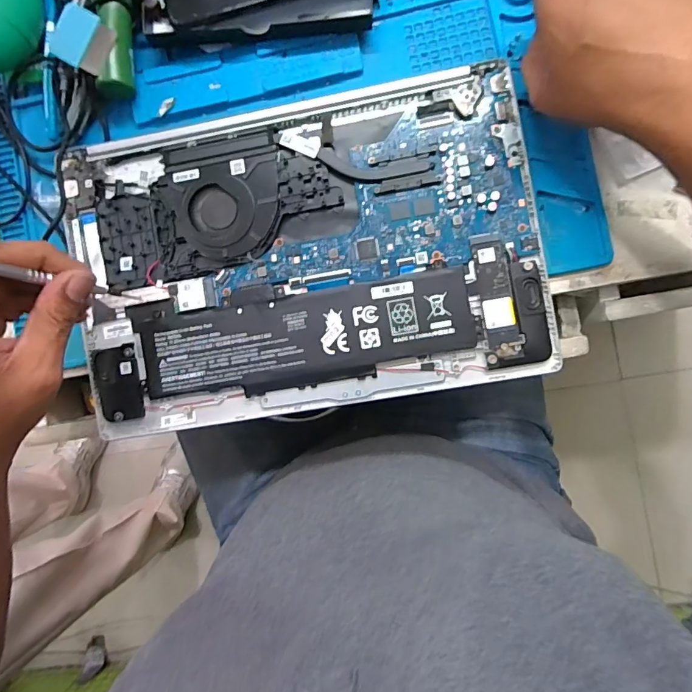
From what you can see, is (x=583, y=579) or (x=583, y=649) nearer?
(x=583, y=649)

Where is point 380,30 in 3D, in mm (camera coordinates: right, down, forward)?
(27, -248, 346)

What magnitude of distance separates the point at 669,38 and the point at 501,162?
0.112 metres

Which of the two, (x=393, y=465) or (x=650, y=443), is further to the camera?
(x=650, y=443)

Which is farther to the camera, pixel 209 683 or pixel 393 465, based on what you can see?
pixel 393 465

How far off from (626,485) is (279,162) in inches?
41.51

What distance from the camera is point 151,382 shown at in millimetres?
345

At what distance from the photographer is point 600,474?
0.996 m

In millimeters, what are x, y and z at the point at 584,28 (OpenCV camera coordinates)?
(132, -176, 246)

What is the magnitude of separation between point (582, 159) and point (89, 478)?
1.257 metres

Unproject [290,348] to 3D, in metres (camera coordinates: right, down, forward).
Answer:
(-0.042, 0.002, 0.335)

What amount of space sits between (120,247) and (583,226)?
357 millimetres

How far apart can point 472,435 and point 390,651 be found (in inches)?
11.15

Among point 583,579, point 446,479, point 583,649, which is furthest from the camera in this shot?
point 446,479

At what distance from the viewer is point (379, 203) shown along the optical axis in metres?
0.333

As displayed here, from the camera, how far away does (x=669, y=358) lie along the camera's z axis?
99.8 centimetres

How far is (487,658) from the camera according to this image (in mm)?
218

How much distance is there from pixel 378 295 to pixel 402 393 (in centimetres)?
7.6

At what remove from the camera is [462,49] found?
1.131 ft

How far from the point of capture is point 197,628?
0.312 meters

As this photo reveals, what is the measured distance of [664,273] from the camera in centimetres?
33.7

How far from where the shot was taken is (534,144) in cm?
33.5

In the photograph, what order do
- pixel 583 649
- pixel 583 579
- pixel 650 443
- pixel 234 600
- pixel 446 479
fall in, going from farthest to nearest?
pixel 650 443, pixel 446 479, pixel 234 600, pixel 583 579, pixel 583 649
